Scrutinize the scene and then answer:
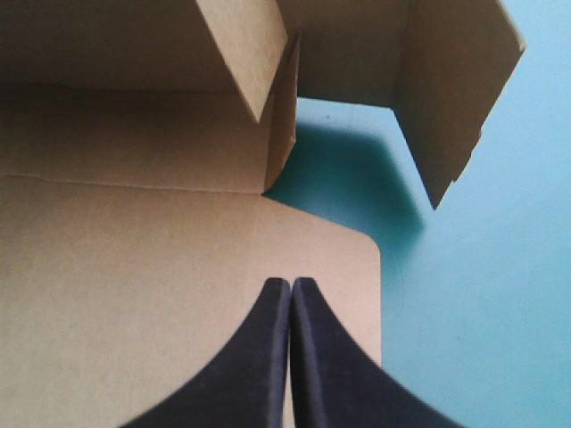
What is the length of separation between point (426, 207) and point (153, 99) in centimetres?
25.5

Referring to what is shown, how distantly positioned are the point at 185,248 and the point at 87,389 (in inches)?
4.31

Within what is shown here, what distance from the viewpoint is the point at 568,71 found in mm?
406

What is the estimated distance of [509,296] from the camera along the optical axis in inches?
12.22

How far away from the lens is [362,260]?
325 mm

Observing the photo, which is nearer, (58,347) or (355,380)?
(355,380)

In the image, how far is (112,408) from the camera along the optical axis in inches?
11.08

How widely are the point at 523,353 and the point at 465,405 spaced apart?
53 millimetres

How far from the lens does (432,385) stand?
28.6cm

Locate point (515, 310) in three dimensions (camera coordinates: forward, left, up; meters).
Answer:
(0.306, -0.158, -0.081)

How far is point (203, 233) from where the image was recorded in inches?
13.30

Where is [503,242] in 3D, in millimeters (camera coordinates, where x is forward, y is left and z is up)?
(330, -163, -36)

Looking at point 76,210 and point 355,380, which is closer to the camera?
point 355,380

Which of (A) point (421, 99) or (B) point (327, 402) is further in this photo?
(A) point (421, 99)

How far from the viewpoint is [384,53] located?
31.9cm

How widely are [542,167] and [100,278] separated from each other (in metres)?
0.355

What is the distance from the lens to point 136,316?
0.309 m

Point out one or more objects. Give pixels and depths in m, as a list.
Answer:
- bare teal-green cover (500, 295): 0.311 m
- flat lid (135, 295): 0.316 m
